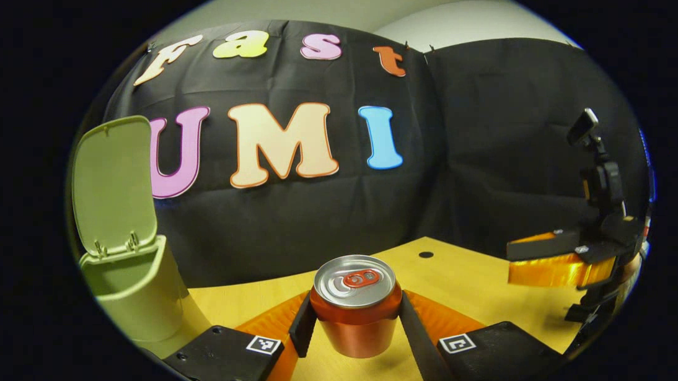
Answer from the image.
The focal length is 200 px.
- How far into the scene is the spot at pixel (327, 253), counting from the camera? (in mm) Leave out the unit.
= 633
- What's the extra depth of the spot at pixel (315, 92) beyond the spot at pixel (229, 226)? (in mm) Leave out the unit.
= 118
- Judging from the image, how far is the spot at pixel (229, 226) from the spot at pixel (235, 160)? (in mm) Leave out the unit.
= 219
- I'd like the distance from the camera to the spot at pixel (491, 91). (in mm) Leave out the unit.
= 628
